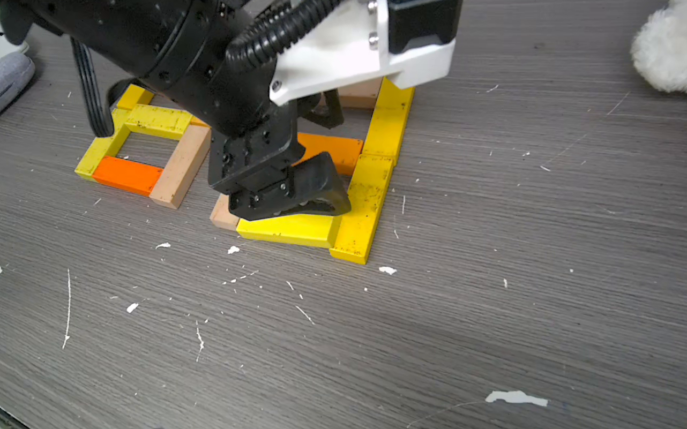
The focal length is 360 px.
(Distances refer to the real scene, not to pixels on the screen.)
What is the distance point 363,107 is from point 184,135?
186 millimetres

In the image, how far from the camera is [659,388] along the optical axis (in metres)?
0.22

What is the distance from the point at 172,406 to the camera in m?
0.25

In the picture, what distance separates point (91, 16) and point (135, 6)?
17mm

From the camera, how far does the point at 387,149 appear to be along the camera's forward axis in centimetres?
31.0

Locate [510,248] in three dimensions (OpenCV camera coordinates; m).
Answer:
(0.116, 0.024, 0.270)

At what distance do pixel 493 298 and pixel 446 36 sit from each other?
16.2cm

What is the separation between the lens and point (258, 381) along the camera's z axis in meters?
0.25

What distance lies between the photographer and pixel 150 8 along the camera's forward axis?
14.2 centimetres

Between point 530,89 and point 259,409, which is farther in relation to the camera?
point 530,89

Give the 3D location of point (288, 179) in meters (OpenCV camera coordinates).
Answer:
(-0.034, -0.019, 0.209)

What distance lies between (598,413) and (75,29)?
0.32 m

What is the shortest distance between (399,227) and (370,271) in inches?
1.62

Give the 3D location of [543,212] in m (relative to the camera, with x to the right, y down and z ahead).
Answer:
(0.141, 0.000, 0.279)

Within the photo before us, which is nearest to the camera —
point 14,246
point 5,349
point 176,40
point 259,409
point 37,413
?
point 176,40

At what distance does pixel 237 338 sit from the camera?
271 mm

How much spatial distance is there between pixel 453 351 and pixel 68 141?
482 millimetres

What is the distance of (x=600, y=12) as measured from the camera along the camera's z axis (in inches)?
14.06

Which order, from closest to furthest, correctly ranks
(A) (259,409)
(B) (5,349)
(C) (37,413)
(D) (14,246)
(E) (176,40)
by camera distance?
(E) (176,40) → (A) (259,409) → (C) (37,413) → (B) (5,349) → (D) (14,246)

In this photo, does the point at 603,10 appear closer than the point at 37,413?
No

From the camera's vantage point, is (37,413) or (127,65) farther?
(37,413)

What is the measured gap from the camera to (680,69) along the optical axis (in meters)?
0.28

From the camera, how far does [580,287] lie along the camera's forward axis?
9.93 inches
